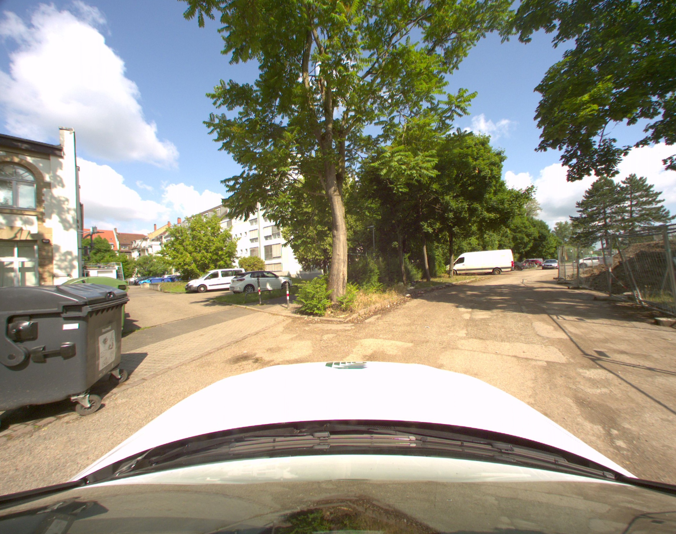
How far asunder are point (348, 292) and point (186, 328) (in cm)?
499

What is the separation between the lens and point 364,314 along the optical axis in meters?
7.61

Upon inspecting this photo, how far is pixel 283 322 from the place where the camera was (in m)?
7.17

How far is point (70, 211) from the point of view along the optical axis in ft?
41.7

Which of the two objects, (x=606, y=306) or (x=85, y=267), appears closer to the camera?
(x=606, y=306)

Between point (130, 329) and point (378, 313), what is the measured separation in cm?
602

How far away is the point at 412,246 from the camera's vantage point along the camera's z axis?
29549 mm

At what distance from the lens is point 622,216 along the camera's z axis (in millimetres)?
52147

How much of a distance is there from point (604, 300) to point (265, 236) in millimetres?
41249

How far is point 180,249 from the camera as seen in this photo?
29.1 m

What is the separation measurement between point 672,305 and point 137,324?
11164 mm

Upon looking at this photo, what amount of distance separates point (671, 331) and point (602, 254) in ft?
14.7

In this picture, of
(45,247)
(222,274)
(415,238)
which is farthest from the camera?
(222,274)

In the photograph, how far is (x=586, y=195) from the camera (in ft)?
181

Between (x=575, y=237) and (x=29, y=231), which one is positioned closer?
(x=29, y=231)

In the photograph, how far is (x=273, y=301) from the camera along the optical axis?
11630 mm

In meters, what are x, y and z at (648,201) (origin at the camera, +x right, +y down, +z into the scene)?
(53.87, -11.13, 44.61)

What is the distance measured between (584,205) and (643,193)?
313 inches

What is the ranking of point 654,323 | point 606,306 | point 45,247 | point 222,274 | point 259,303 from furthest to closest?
point 222,274 → point 45,247 → point 259,303 → point 606,306 → point 654,323

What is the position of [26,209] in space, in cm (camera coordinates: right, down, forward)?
(-1494, -260, 1196)

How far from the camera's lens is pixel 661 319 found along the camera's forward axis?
17.2ft

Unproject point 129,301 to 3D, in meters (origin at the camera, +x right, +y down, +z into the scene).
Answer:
(-2.81, 0.47, 3.34)
